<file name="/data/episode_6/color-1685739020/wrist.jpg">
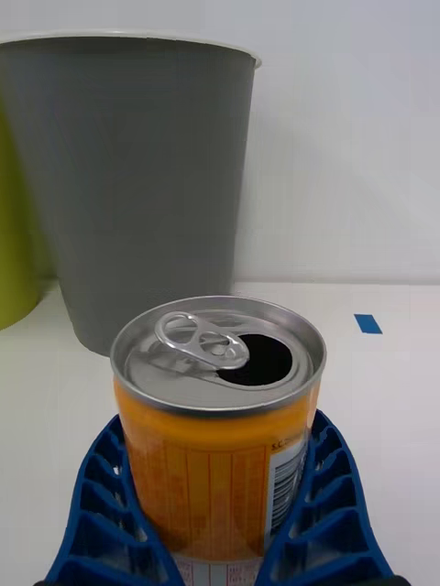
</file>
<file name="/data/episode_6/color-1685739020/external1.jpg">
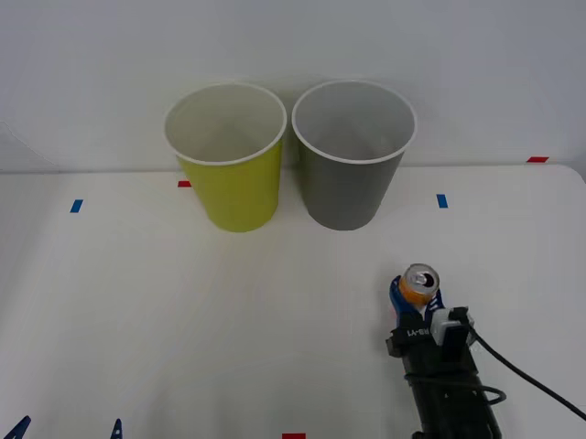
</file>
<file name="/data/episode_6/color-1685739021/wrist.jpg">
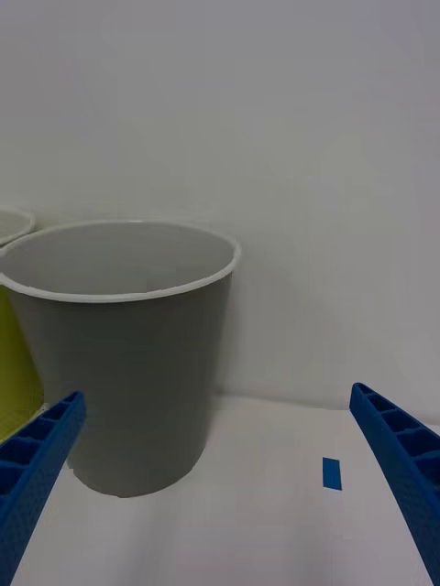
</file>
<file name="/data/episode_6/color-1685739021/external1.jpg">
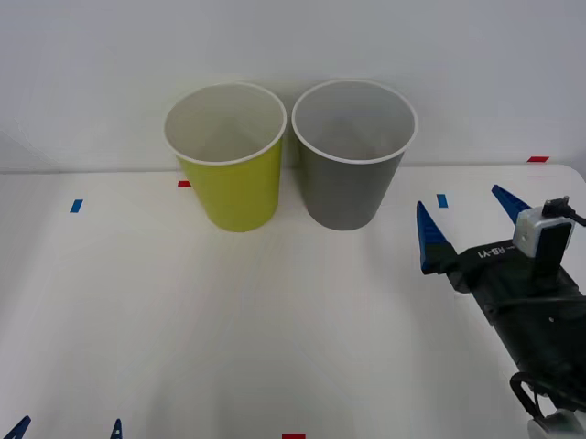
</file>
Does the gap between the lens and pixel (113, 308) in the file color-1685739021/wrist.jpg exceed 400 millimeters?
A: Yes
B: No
B: No
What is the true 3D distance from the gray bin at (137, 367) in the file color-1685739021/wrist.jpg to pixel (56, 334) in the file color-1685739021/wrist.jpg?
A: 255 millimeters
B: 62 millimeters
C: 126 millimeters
B: 62 millimeters
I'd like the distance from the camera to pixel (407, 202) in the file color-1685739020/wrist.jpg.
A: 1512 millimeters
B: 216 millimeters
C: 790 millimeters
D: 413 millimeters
D: 413 millimeters
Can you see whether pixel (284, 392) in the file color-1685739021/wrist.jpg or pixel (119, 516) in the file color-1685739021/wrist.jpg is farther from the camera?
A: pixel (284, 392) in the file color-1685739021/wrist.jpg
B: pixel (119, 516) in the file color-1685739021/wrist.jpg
A: pixel (284, 392) in the file color-1685739021/wrist.jpg
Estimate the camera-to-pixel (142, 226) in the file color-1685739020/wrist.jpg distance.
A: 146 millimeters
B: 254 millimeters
B: 254 millimeters
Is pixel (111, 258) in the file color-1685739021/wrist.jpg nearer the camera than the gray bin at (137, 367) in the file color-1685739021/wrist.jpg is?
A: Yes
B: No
B: No
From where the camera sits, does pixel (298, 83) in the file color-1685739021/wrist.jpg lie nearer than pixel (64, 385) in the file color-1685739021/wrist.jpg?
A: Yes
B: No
B: No
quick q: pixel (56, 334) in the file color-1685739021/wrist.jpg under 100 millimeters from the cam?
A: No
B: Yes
A: No
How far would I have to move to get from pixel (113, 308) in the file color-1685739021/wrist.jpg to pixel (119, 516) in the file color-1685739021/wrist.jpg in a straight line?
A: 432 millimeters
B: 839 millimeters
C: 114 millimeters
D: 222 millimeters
D: 222 millimeters
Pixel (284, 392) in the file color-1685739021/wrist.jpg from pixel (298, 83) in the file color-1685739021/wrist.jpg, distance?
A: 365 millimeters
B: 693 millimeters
A: 365 millimeters
